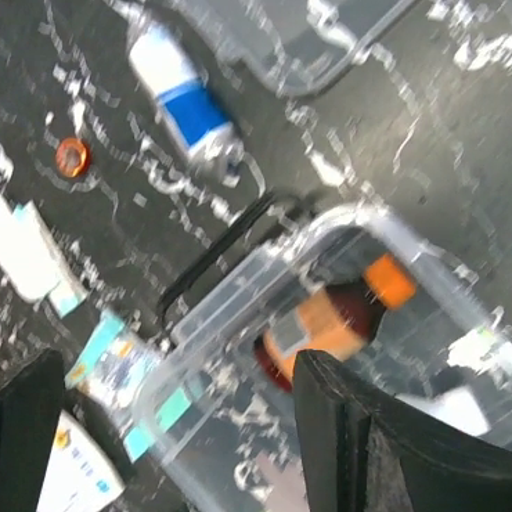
Input: Lateral offset direction of the orange cap seen at <386, 278> relative to the TCP: left or right? Tell me briefly.
Output: Right, as far as I can tell.
Input: How much farther forward along the tool axis is the orange cap seen at <386, 278> than the fingertips? Tell me briefly.
Output: Approx. 12.0 cm.
